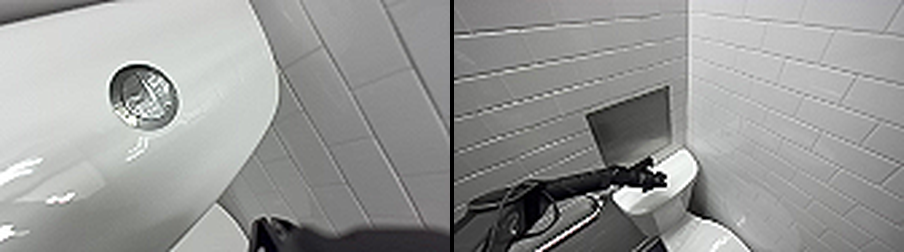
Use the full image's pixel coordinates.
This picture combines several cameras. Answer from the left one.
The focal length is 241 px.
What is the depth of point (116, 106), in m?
0.184
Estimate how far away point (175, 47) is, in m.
0.233
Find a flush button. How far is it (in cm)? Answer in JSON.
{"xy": [143, 95], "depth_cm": 20.0}
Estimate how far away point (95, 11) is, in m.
0.199
